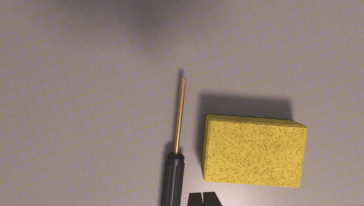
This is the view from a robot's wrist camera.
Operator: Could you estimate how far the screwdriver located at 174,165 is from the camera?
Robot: 28.2 centimetres.
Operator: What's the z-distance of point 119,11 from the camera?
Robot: 28.0 centimetres.
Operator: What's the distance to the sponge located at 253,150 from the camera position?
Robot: 26.5 centimetres.
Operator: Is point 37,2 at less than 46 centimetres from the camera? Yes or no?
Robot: Yes.
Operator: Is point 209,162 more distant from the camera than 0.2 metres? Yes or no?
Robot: Yes.
